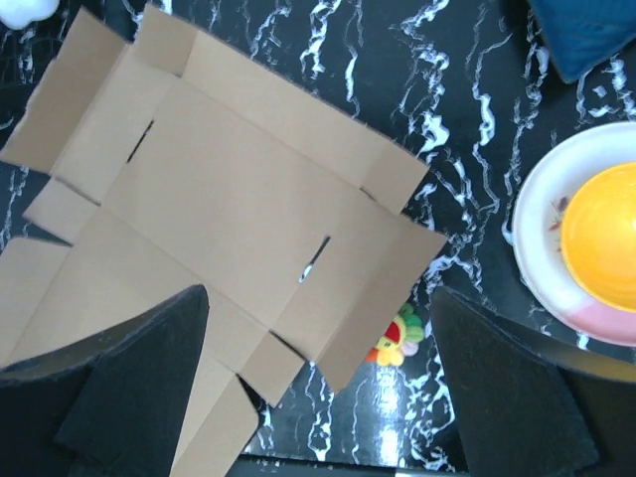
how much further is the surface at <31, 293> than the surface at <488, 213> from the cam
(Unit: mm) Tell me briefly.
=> Depth-wise, the surface at <31, 293> exceeds the surface at <488, 213> by 75 millimetres.
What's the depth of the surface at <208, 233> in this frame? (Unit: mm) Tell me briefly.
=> From where the picture was taken, the surface at <208, 233> is about 442 millimetres away.
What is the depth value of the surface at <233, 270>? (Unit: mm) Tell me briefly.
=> The camera is separated from the surface at <233, 270> by 435 millimetres.
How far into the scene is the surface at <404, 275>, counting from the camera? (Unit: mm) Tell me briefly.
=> The estimated depth of the surface at <404, 275> from the camera is 371 millimetres.
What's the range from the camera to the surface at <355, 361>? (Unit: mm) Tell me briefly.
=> Along the camera's viewing axis, the surface at <355, 361> is 363 millimetres out.
